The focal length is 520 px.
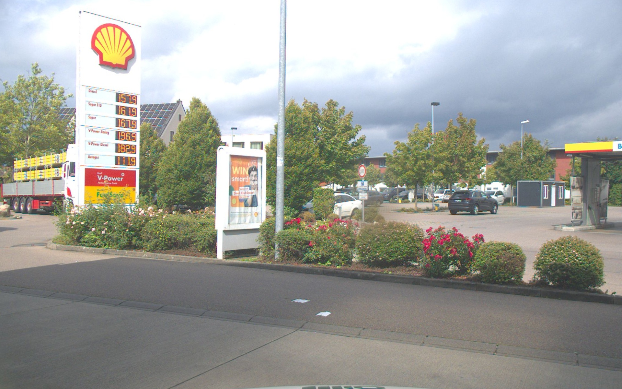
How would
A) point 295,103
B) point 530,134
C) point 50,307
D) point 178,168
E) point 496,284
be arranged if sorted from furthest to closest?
point 530,134 → point 178,168 → point 295,103 → point 496,284 → point 50,307

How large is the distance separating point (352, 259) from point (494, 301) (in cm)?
360

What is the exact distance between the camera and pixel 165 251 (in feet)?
43.9

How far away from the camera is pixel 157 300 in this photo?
7.81 m

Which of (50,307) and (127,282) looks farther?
(127,282)

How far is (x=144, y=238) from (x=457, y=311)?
378 inches

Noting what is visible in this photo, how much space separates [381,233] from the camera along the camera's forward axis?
33.8 feet

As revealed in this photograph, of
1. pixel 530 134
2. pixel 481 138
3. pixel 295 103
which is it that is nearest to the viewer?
pixel 295 103

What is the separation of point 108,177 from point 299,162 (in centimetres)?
1113

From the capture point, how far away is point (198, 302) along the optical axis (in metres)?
7.61

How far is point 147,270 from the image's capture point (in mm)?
10853

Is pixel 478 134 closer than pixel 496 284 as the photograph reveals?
No

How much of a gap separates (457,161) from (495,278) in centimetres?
3794

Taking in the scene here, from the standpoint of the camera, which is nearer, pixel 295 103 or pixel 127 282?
pixel 127 282

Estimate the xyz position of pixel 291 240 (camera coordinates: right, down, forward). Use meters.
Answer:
(-0.54, 1.02, 11.45)

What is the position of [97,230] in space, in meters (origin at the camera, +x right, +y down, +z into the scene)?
(-5.95, 1.01, 14.24)

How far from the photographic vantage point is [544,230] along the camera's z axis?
22.6m

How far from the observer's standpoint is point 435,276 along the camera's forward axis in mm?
9355

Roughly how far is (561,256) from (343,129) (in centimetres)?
2372

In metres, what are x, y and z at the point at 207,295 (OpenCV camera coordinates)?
(-1.70, 1.55, 8.17)

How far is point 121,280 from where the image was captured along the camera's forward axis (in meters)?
9.61

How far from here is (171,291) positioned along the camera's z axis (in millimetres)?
8455

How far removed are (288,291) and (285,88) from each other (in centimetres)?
527
